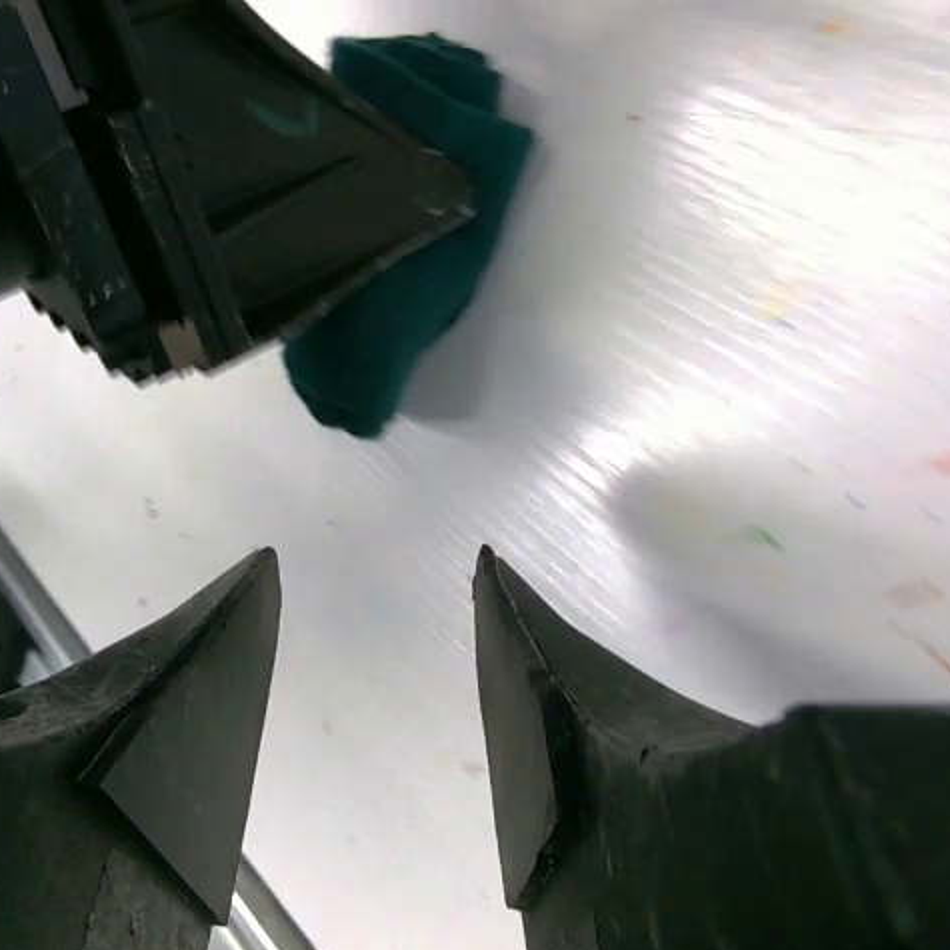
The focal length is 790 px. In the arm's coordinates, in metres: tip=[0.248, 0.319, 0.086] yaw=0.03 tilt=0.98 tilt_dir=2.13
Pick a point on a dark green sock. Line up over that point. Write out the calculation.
Dark green sock: at (433, 85)
Going straight down, the gripper lands at: (557, 528)
Offset right in the image ≈ -0.021 m
Offset up in the image ≈ 0.111 m
Image right, in the arm's axes = (cos(yaw), sin(yaw)) = (cos(0.03), sin(0.03)) = (1.000, 0.030)
Image up, in the arm's axes = (-sin(yaw), cos(yaw)) = (-0.030, 1.000)
Move = offset right * image right + offset up * image up = -0.021 * (1.000, 0.030) + 0.111 * (-0.030, 1.000) = (-0.024, 0.110) m
Goal = tip + move = (0.248, 0.319) + (-0.024, 0.110) = (0.224, 0.429) m
Distance to move = sqrt((-0.024)^2 + 0.110^2) = 0.113 m
Lined up already (within 0.02 m)? 0.113 >= 0.02, so no
